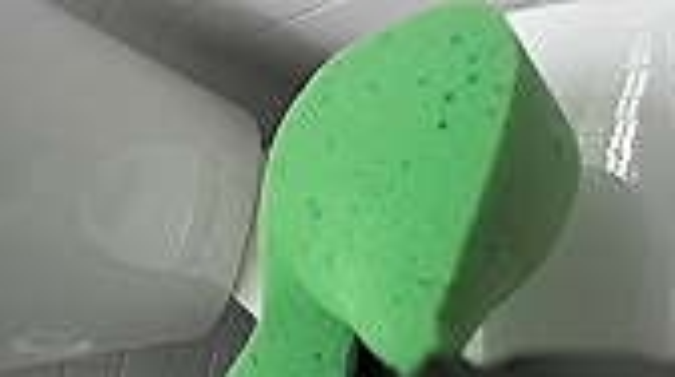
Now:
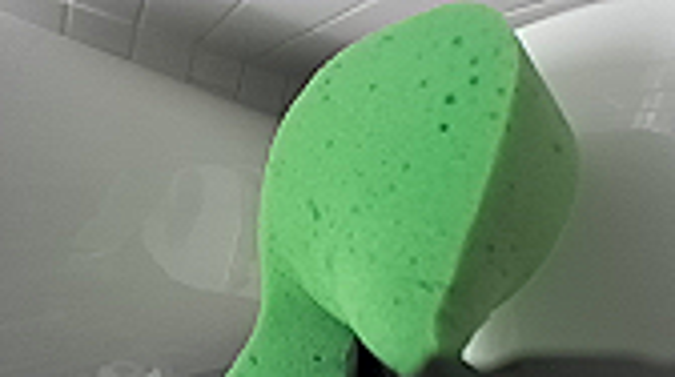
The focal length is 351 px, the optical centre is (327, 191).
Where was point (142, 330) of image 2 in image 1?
[86, 299]
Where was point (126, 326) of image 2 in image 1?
[70, 292]
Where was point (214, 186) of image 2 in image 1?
[176, 160]
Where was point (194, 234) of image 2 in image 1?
[152, 205]
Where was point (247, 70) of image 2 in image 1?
[211, 60]
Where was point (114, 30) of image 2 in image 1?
out of view
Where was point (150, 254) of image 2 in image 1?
[104, 220]
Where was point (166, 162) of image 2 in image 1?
[130, 130]
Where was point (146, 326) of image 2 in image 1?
[91, 295]
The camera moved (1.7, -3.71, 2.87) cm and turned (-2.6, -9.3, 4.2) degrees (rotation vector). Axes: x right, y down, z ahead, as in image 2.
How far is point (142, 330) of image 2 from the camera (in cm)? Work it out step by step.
Match in image 1: (86, 299)
Lens distortion: small
Without the rotation = (86, 299) rotated by (2.6, 9.3, -4.2) degrees = (171, 287)
Parallax in y = 287 - 330 = -43 px
Pixels from centre = 287 - 191 = 96 px
Depth = (focal length * move down - pixels from centre * move ahead) / parallax = (351 * (-3.71) - 96 * 2.87) / (-43) = (-1302.21 - 275.52) / (-43) = -1577.73 / (-43) = 36.7 cm
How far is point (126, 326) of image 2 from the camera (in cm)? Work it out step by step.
Match in image 1: (70, 292)
Lens distortion: small
Without the rotation = (70, 292) rotated by (2.6, 9.3, -4.2) degrees = (158, 281)
Parallax in y = 281 - 326 = -45 px
Pixels from centre = 281 - 191 = 90 px
Depth = (focal length * move down - pixels from centre * move ahead) / parallax = (351 * (-3.71) - 90 * 2.87) / (-45) = (-1302.21 - 258.3) / (-45) = -1560.51 / (-45) = 34.7 cm
